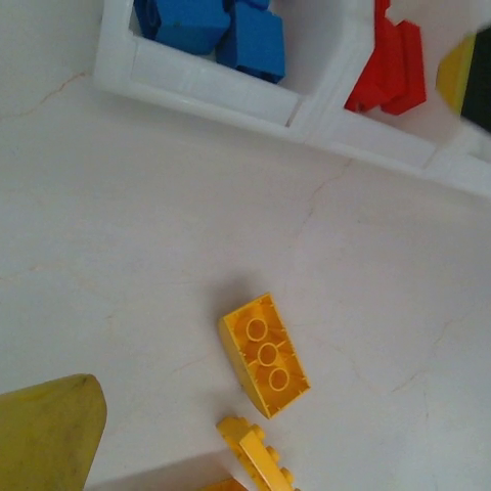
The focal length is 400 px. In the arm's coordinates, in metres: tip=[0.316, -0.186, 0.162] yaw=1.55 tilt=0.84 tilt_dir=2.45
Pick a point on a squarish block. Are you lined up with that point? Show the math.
Squarish block: pixel (190, 26)
Spot straight below the gripper: (146, 353)
Error right in the image ≈ 0.004 m
Error up in the image ≈ 0.171 m
Image right, in the arm's axes = (cos(yaw), sin(yaw)) = (cos(1.55), sin(1.55)) = (0.021, 1.000)
Image up, in the arm's axes = (-sin(yaw), cos(yaw)) = (-1.000, 0.021)
Move = error right · image right + error up · image up = 0.004 · (0.021, 1.000) + 0.171 · (-1.000, 0.021) = (-0.171, 0.008) m
New position = tip + move = (0.316, -0.186) + (-0.171, 0.008) = (0.145, -0.178) m
Length of the move = √((-0.171)² + 0.008²) = 0.171 m
Lined up (within 0.02 m)? 0.171 ≥ 0.02, so no
